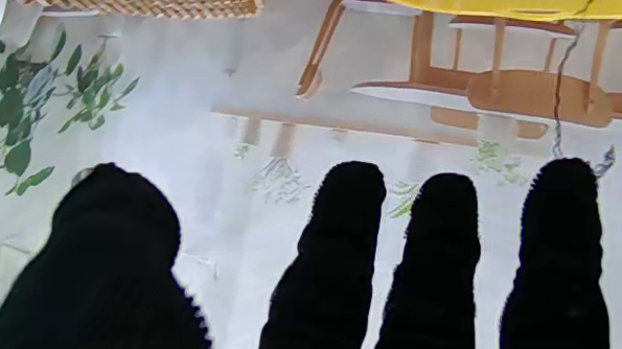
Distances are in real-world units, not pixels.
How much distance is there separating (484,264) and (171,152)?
50.0 centimetres

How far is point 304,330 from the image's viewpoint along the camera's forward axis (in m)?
0.118

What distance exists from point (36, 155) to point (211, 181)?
39.7 cm

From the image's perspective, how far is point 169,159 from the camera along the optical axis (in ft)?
3.005

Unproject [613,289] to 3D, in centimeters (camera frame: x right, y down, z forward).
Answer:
(35.8, 13.8, 63.9)

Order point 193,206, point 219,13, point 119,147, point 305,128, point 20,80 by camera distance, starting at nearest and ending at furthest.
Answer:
point 219,13 < point 305,128 < point 193,206 < point 119,147 < point 20,80

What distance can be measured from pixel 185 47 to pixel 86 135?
0.237 meters

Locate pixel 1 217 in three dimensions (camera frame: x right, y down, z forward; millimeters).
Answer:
(-542, 74, 1116)

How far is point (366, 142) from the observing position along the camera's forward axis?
0.761 meters

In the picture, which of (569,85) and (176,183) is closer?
(569,85)

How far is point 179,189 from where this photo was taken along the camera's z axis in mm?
900

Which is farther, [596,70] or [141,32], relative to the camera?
[141,32]

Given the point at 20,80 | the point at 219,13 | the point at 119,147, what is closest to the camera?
the point at 219,13

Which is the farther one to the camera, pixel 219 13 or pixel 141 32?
pixel 141 32

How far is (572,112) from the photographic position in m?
0.665

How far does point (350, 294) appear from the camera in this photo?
12.3 centimetres

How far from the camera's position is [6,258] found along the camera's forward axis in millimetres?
1099

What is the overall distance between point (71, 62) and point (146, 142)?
24.8cm

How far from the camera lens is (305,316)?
0.392ft

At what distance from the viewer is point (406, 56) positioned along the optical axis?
743mm

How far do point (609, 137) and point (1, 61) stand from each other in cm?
108.4

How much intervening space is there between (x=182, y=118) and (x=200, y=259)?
0.710 ft

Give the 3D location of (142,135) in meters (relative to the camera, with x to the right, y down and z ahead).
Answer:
(-0.259, -0.064, 0.948)
